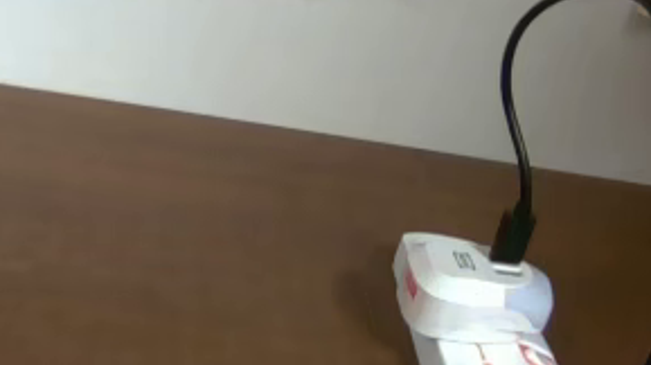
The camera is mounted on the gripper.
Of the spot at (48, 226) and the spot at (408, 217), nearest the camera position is the spot at (48, 226).
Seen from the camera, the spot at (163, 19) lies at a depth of 57.9cm.
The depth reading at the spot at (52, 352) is 33.4cm.
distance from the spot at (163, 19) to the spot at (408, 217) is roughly 24.7cm
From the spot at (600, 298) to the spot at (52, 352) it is 34.9cm.
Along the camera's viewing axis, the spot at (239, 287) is 42.0cm out.
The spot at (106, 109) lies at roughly 59.2cm from the camera.
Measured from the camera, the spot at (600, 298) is 50.8cm away.
